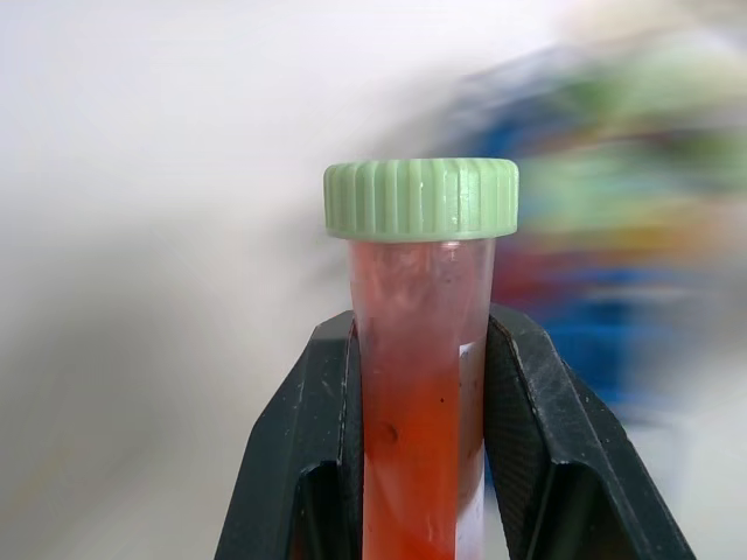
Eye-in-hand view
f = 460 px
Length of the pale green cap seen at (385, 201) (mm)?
about 33 mm
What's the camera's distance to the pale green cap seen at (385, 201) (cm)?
about 7.1 cm
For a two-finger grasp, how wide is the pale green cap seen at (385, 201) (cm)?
about 1.2 cm
